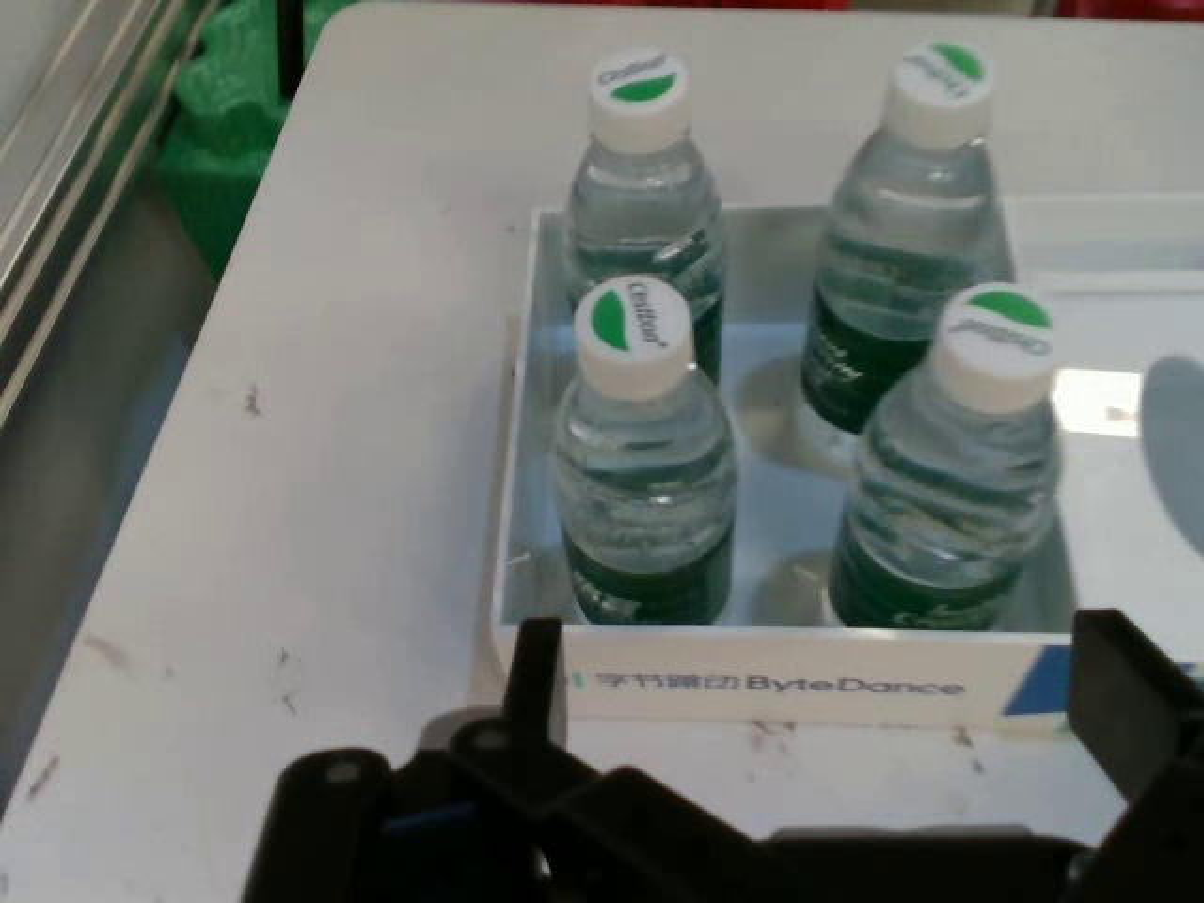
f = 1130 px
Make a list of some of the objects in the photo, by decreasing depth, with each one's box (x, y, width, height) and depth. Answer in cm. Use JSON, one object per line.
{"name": "green plastic object", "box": [156, 0, 200, 278], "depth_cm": 76.1}
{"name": "white box", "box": [491, 198, 713, 530], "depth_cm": 44.6}
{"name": "clear plastic water bottle", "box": [566, 47, 160, 335], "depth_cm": 37.8}
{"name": "clear plastic water bottle", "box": [801, 43, 209, 425], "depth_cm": 37.4}
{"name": "clear plastic water bottle", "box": [555, 277, 182, 348], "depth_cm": 33.4}
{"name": "clear plastic water bottle", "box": [828, 284, 231, 346], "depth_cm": 32.6}

